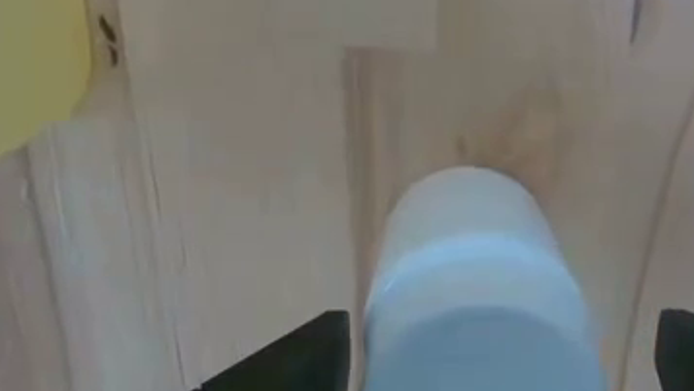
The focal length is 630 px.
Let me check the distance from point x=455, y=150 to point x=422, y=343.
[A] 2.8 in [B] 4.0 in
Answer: A
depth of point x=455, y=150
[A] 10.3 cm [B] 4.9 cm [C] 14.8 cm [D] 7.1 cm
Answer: C
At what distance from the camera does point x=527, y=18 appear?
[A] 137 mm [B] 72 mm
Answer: A
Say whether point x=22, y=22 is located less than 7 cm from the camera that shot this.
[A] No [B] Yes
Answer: A
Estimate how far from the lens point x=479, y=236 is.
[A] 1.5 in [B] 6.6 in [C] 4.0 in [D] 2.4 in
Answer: C
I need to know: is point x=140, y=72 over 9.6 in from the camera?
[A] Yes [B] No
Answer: B
